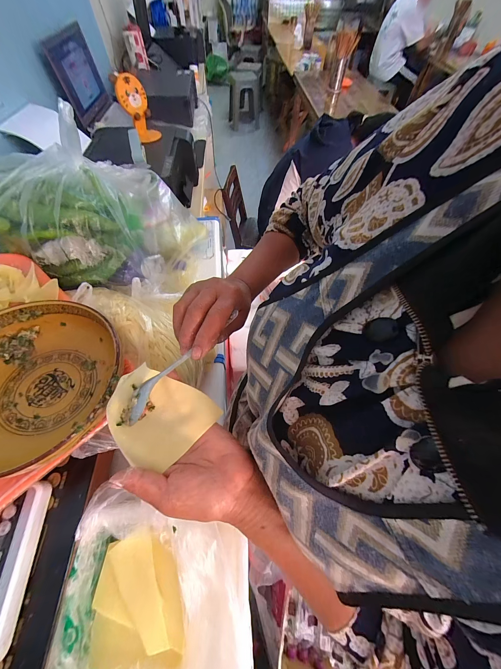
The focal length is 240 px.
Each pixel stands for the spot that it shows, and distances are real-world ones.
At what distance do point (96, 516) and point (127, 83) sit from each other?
1065 millimetres

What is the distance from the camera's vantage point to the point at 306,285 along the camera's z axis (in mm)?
205

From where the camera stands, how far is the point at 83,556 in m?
0.285

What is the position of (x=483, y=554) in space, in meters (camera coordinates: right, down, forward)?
(0.104, 0.098, 0.104)

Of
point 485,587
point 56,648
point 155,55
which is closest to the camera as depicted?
point 485,587

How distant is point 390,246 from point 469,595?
0.598 feet

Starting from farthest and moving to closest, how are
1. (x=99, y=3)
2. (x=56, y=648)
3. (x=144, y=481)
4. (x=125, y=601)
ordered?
(x=99, y=3) → (x=125, y=601) → (x=56, y=648) → (x=144, y=481)

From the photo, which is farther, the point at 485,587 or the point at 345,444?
the point at 345,444

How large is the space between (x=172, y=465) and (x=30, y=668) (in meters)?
0.251

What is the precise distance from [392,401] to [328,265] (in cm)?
11.7

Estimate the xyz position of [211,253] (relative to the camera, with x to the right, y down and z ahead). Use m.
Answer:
(-0.112, -0.229, 0.668)

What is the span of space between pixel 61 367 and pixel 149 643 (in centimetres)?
34.7

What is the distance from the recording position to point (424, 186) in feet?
0.504

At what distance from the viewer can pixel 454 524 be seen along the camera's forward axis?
11.4 centimetres

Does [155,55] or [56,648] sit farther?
[155,55]

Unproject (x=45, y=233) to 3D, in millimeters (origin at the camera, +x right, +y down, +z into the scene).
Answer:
(-342, -168, 392)

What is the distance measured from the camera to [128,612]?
274 millimetres

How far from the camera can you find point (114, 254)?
429mm

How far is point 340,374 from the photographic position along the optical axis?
0.552 feet

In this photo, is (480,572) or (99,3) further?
(99,3)

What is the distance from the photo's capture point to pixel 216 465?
8.85 inches

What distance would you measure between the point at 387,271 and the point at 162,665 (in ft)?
1.465

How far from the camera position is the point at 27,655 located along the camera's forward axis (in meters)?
0.238
